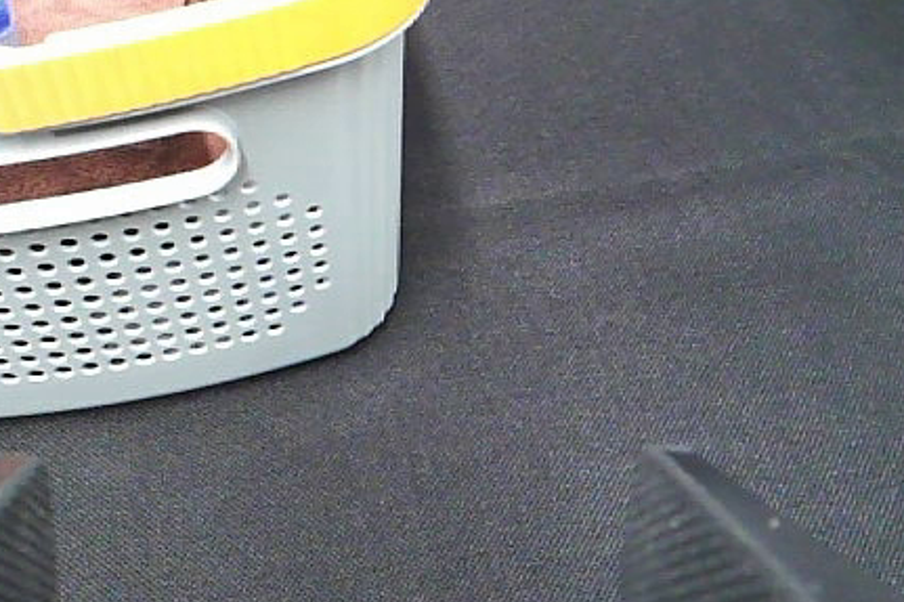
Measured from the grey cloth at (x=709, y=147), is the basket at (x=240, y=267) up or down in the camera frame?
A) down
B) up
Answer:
A
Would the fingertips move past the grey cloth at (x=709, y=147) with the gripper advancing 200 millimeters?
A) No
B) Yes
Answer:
A
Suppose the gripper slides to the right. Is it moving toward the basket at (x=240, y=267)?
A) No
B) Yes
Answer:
A
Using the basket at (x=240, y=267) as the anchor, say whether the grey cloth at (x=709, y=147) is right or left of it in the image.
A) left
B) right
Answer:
B
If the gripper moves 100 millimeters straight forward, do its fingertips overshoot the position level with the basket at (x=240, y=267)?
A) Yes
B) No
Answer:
B
